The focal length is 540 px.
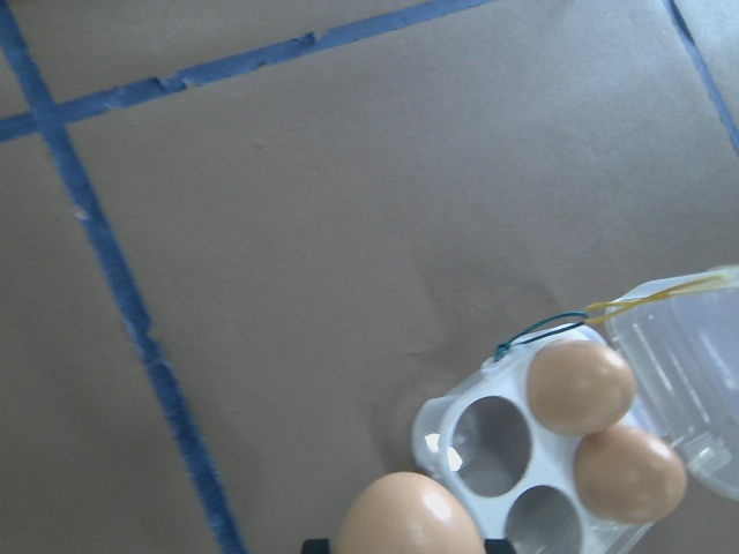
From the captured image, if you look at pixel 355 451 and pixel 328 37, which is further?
pixel 328 37

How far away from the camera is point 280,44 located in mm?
271

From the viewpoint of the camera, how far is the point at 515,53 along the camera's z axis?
323 mm

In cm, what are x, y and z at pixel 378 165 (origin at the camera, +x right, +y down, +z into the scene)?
(0.4, -5.9, 27.8)

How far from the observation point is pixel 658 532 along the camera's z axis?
0.294 meters

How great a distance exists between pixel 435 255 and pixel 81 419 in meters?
0.177

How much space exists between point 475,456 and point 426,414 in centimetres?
3.3

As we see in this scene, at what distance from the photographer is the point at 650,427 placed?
0.263 metres

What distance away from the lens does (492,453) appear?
0.265 meters

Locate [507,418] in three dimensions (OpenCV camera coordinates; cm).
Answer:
(6.6, 6.7, 25.9)

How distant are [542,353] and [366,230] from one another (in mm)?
103

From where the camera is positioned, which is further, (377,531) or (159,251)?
(159,251)

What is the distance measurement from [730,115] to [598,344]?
249 millimetres

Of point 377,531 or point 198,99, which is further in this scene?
point 198,99

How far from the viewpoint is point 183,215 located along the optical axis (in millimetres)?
240

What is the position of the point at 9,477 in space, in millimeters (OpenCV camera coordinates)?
(-136, 74, 201)

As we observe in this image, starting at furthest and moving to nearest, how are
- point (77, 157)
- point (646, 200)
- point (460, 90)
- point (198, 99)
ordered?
point (646, 200), point (460, 90), point (198, 99), point (77, 157)

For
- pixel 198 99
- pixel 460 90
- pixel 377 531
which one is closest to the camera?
pixel 377 531

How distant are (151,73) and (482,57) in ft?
0.597

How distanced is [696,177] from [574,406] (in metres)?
0.215

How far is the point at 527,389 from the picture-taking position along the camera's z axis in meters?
0.247

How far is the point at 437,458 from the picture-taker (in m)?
0.233

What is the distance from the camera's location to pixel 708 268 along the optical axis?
0.344 meters
